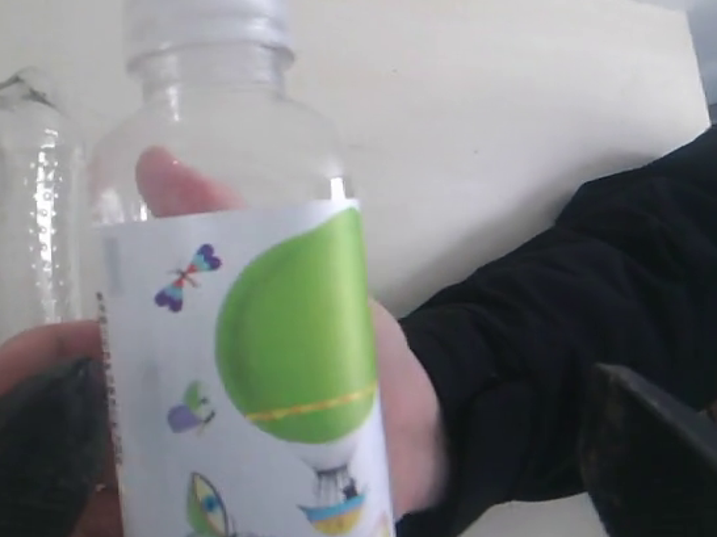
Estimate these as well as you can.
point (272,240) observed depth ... 110mm
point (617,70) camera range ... 567mm
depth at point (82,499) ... 112mm
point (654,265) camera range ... 370mm
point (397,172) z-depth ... 401mm
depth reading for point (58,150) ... 283mm
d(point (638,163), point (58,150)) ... 471mm
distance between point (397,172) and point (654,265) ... 156mm
